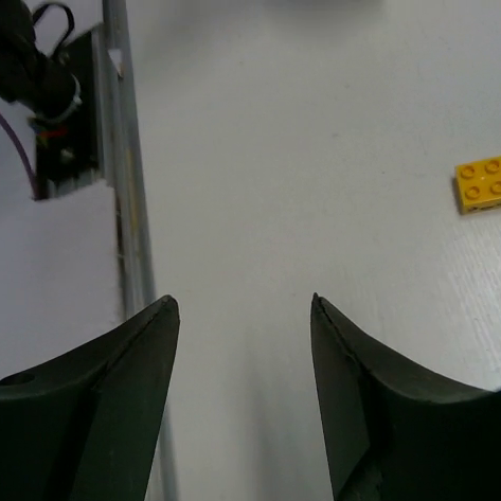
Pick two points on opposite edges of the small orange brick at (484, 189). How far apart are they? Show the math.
True span ~ 3.4 cm
Edges: (478, 161), (488, 207)
Apparent span = sqrt((488 - 478)**2 + (207 - 161)**2) = 47 px
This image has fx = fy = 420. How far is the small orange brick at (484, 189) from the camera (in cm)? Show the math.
Distance = focal length * true span / apparent span = 420 * 3.4 / 47 = 30.4 cm
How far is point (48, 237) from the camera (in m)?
0.475
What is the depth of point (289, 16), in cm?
41.8
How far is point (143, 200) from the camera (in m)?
0.435
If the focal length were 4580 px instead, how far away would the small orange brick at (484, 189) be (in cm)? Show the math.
Distance = focal length * true span / apparent span = 4580 * 3.4 / 47 = 331.3 cm
